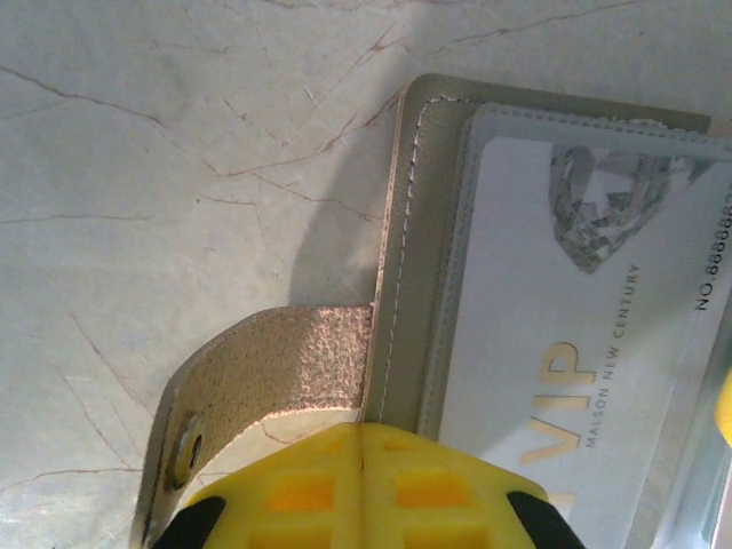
Q1. From the camera, how far is the snap strap at 263,367 (cm)? Tell me briefly.
A1. I'd estimate 8.3 centimeters.

Q2. What depth would a depth sensor at the camera report for the spot at pixel 246,347 (cm)? Tell me briefly.
A2. Approximately 8.0 centimeters.

Q3. Can you tell how far the spot at pixel 88,509 is from the camera (cm)? Tell me briefly.
A3. It's roughly 9.0 centimeters from the lens.

Q4. Find the real distance, not the image one, between the snap strap at 263,367 and the spot at pixel 18,488. [cm] Tell me briefly.
A4. ~5.4 centimeters

